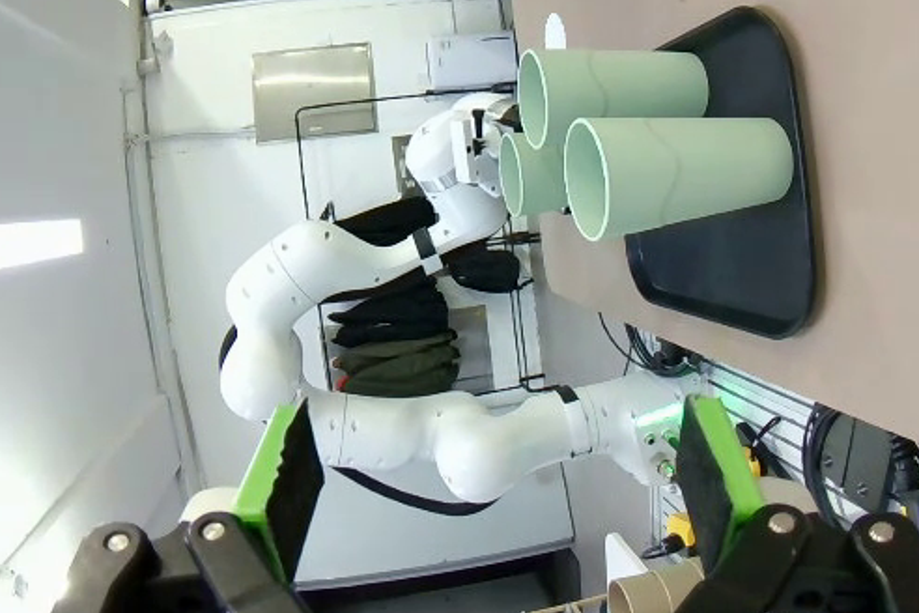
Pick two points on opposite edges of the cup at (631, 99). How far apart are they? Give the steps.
True size: about 17.1 cm
Edges: (518, 99), (706, 99)
Size in pixels = 706 - 518 = 188 px
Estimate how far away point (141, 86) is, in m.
3.765
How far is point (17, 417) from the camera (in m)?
1.974
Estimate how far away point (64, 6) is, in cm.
259.5
